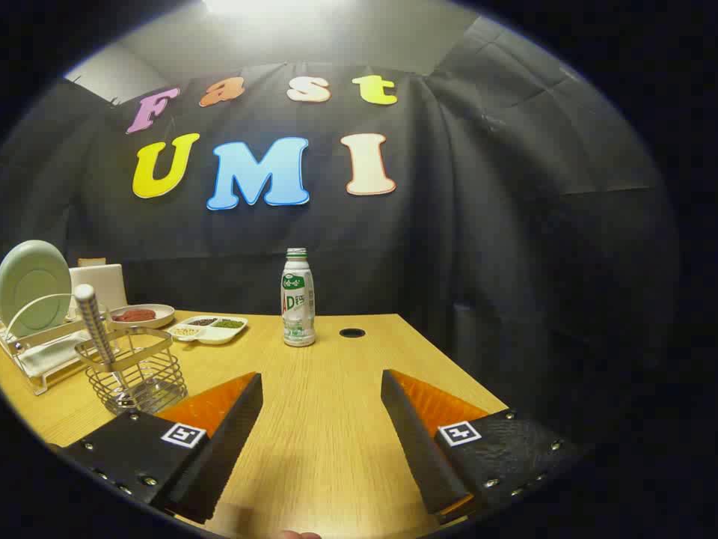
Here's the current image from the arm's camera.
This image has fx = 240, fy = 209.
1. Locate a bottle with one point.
(298, 299)
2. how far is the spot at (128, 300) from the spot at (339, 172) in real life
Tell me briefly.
About 94.3 cm, straight-line.
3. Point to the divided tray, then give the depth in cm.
(209, 328), 40.7 cm
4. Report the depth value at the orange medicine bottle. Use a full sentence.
No orange medicine bottle in view, so I can't say.
